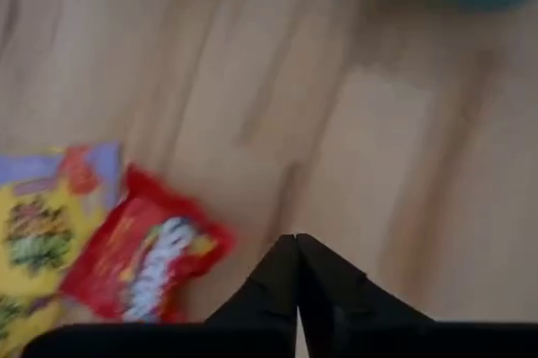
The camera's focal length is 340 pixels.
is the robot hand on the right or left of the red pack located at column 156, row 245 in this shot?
right

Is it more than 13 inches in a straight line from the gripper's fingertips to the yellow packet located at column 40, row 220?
No.

